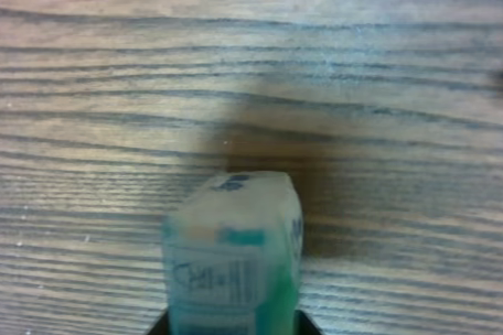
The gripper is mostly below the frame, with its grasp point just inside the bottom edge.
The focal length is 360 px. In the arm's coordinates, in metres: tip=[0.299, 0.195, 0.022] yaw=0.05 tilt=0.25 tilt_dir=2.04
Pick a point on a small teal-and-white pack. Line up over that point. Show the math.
Small teal-and-white pack: pixel (232, 265)
Where the gripper would land: (245, 327)
Error right in the picture ≈ -0.001 m
Error up in the picture ≈ 0.028 m
Picture right, in the arm's axes = (cos(yaw), sin(yaw)) = (cos(0.05), sin(0.05)) = (0.999, 0.050)
Picture up, in the arm's axes = (-sin(yaw), cos(yaw)) = (-0.050, 0.999)
Move = error right × picture right + error up × picture up = -0.001 × (0.999, 0.050) + 0.028 × (-0.050, 0.999) = (-0.002, 0.028) m
Target = tip + move = (0.299, 0.195) + (-0.002, 0.028) = (0.297, 0.223) m
Distance to move = √((-0.002)² + 0.028²) = 0.028 m
Lined up to begin with (within 0.02 m)? 0.028 ≥ 0.02, so no
